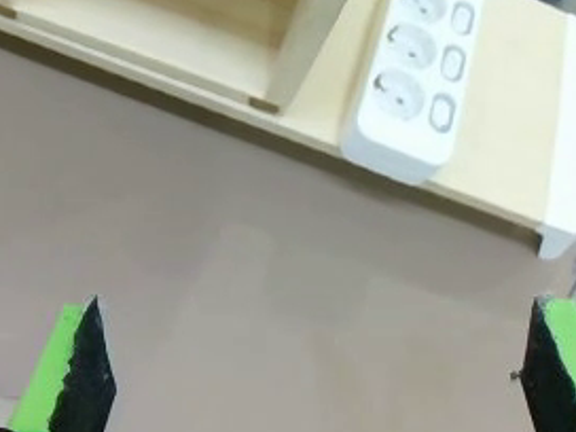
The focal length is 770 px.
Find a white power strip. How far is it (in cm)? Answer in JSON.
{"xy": [411, 56], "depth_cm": 51.9}
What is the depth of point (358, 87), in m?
0.514
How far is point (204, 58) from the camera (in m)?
0.505
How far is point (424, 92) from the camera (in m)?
0.508
